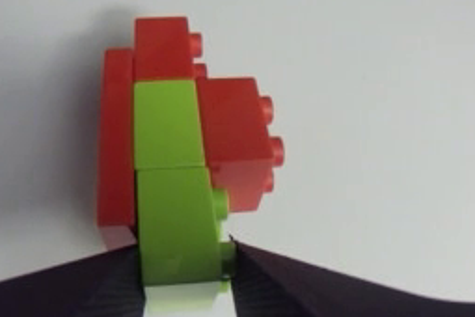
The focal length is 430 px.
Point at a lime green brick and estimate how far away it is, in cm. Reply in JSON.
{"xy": [168, 140], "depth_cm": 12.4}
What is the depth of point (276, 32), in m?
0.21
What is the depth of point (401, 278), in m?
0.19
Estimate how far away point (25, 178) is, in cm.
14.3
